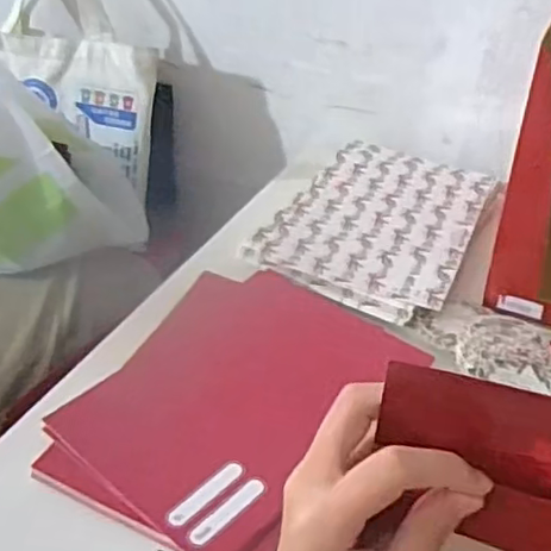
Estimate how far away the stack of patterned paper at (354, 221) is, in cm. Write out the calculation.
Edges: (275, 213), (449, 293)
Real size ≈ 20.0 cm
Size in the image = sqrt((449 - 275)^2 + (293 - 213)^2) = 192 px
Focal length ≈ 730 px
Depth = focal length * real size / size in the image = 730 * 20.0 / 192 = 76.0 cm
